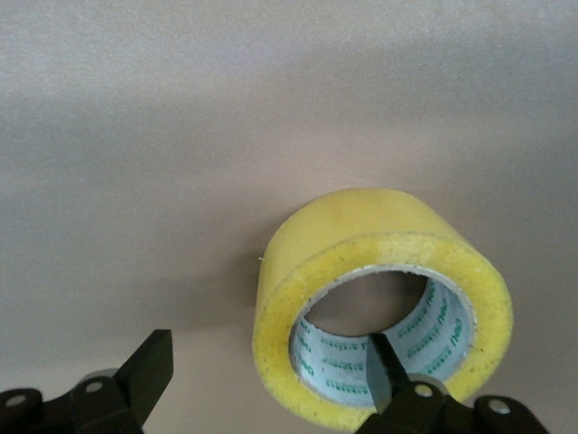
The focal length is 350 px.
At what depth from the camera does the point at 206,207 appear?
6.70 inches

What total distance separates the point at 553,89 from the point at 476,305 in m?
0.10

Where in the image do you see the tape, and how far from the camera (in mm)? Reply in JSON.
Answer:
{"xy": [379, 298], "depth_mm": 196}

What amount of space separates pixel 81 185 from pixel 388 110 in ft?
0.48

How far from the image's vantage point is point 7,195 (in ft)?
0.54

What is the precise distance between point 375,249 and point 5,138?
0.547 ft

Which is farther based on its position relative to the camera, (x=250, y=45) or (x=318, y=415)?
(x=318, y=415)

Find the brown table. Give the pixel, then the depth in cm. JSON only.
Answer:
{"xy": [181, 136], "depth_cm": 15.6}

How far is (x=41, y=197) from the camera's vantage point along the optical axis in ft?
0.54

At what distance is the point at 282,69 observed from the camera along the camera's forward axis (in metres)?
0.15

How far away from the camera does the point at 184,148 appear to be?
15.8 cm

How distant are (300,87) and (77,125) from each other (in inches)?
3.91

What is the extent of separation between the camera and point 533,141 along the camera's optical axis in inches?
6.34

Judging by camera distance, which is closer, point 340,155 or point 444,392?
point 444,392

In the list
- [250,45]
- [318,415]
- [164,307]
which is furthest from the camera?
[164,307]

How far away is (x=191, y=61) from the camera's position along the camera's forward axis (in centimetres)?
14.4

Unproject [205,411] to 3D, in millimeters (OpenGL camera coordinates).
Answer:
(-56, -125, -227)

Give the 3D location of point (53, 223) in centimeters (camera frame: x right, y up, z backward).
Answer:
(-11.7, -0.1, -17.1)

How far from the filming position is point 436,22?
0.14m
